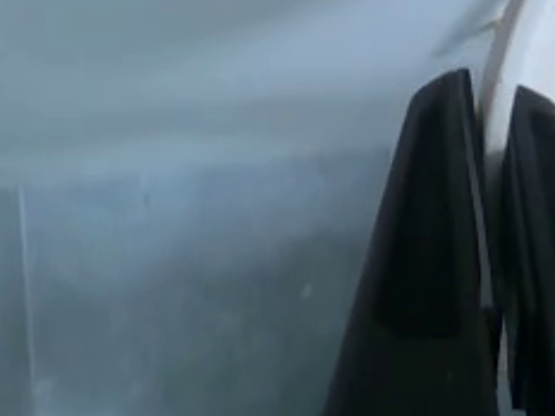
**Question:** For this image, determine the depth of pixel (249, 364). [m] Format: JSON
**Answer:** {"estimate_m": 0.982}

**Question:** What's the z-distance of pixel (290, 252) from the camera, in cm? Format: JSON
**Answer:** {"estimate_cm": 98.9}

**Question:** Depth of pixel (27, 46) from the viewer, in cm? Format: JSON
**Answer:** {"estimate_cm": 29.0}

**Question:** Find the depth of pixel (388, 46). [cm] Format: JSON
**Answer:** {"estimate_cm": 33.6}

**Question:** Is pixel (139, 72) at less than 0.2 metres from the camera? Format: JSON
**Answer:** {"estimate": false}

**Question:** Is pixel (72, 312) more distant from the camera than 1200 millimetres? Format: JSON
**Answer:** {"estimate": false}

